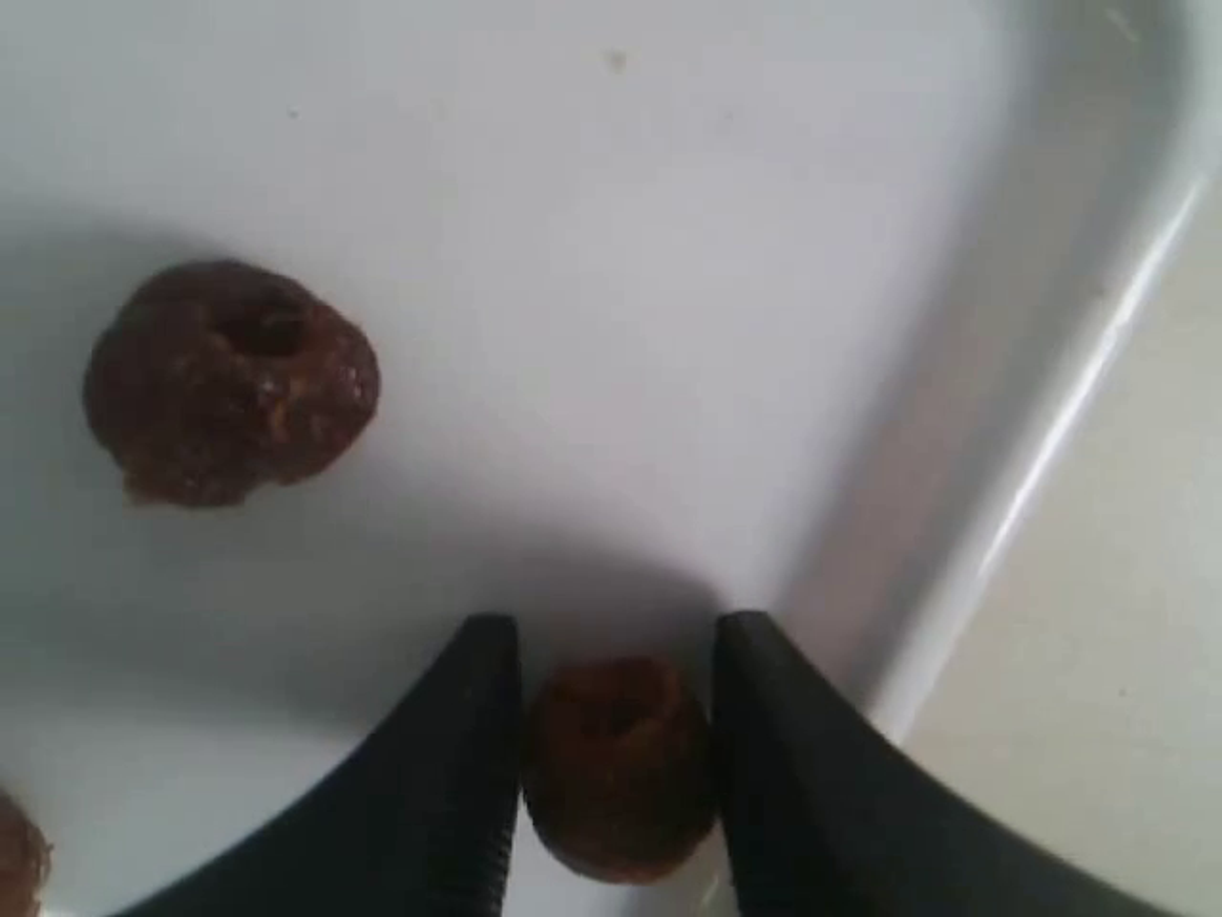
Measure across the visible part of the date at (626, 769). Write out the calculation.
True size ≈ 2.2 cm
Edges: (523, 776), (710, 765)
Apparent size = √((710 - 523)² + (776 - 765)²) = 187 px
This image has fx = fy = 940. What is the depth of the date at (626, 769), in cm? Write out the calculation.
Depth = focal length × true size / apparent size = 940 × 2.2 / 187 = 11.1 cm
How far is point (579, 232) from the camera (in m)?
0.111
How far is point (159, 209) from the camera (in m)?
0.106
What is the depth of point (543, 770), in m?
0.112
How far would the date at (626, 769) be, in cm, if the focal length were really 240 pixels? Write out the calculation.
Depth = focal length × true size / apparent size = 240 × 2.2 / 187 = 2.8 cm
